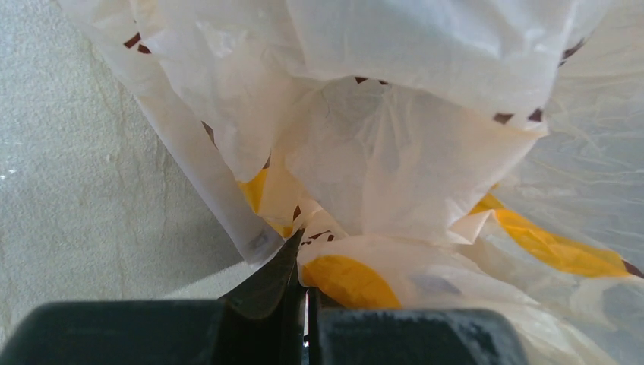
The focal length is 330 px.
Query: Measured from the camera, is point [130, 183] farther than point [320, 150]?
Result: No.
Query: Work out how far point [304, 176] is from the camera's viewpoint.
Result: Roughly 143 mm.
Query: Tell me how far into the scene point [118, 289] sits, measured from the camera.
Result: It's 123 mm away.
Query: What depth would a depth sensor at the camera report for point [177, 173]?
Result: It's roughly 114 mm from the lens.
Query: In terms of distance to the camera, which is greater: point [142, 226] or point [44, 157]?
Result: Point [142, 226] is deeper.
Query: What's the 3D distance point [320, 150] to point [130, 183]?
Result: They're about 72 mm apart.
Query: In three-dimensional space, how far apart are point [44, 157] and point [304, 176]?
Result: Around 87 mm, point to point.
